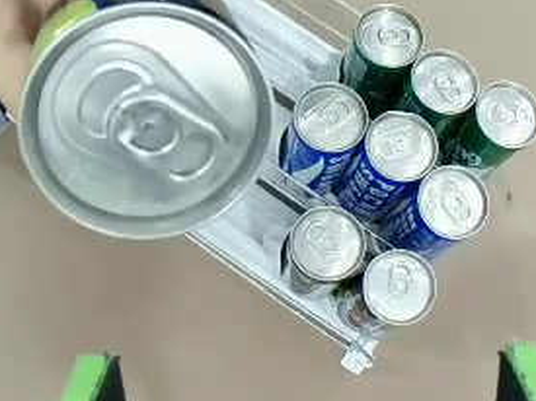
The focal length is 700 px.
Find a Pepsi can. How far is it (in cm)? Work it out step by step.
Location: (324, 133)
Endpoints: (290, 119), (355, 151)
Apparent size = √((355 - 290)² + (151 - 119)²) = 72 px
Real size ≈ 4.9 cm
Distance = focal length × real size / apparent size = 700 × 4.9 / 72 = 47.6 cm
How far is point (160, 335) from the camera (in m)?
0.554
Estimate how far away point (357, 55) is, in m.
0.508
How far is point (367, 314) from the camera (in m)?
0.494
